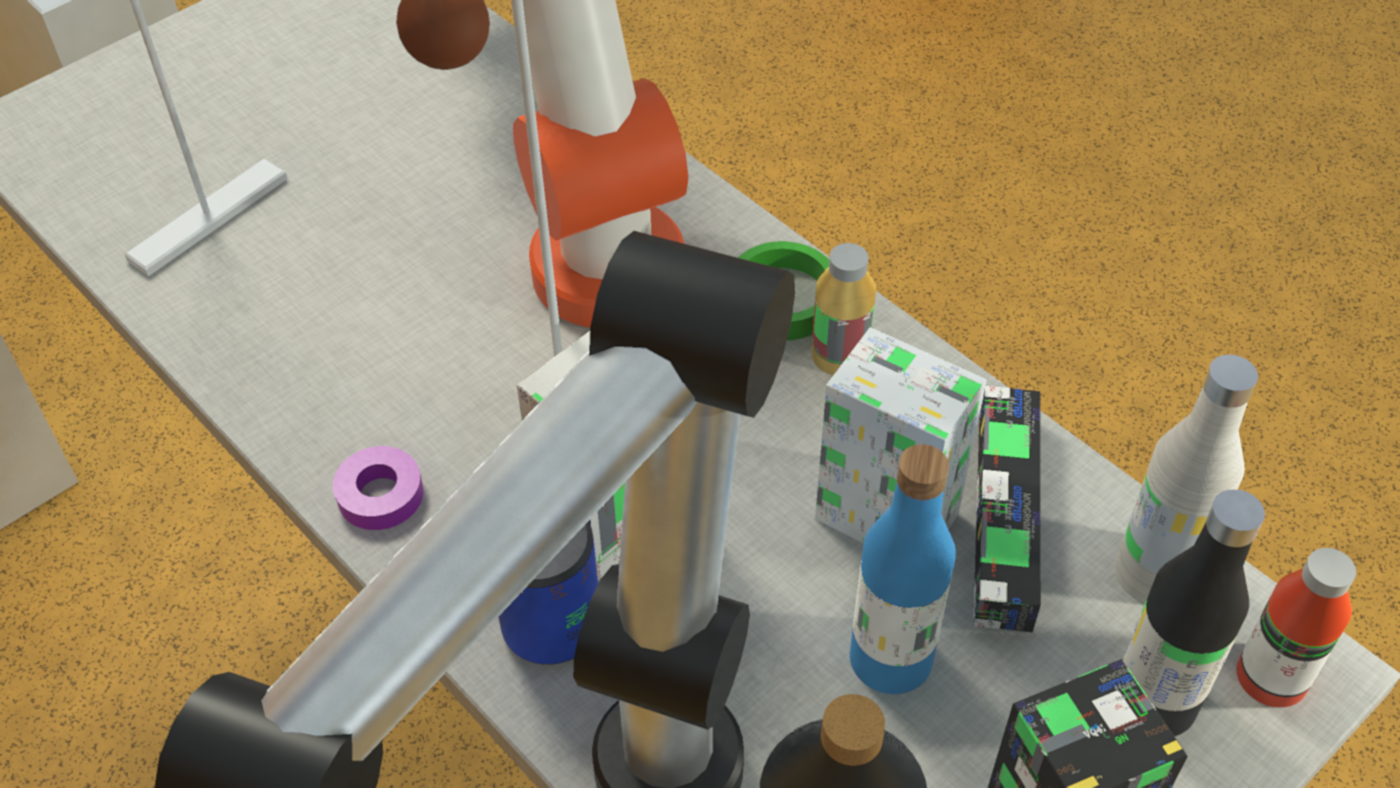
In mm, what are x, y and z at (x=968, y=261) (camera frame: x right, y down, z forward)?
(440, -217, 2588)

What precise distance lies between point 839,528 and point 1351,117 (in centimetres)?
201.0

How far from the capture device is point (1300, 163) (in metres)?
2.732

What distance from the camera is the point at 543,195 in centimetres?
101.8

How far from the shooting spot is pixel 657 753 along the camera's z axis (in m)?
0.998

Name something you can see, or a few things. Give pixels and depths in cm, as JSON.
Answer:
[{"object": "bottle", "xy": [1187, 476], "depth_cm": 105.0}]

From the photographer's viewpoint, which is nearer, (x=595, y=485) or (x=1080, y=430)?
(x=595, y=485)

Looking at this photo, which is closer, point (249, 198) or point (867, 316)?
point (867, 316)

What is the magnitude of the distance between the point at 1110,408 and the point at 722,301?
1.730 m

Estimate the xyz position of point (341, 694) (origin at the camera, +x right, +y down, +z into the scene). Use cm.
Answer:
(-17.6, 14.8, 77.5)

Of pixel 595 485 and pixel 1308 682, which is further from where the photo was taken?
pixel 1308 682

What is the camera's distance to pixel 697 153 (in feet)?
9.053

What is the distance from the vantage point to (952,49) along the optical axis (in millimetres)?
2937

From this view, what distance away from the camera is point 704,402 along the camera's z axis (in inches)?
31.37

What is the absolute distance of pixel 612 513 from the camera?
44.68 inches

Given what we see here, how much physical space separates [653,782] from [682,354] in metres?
0.374

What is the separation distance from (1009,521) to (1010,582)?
5.3 centimetres

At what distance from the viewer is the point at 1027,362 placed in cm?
244.8
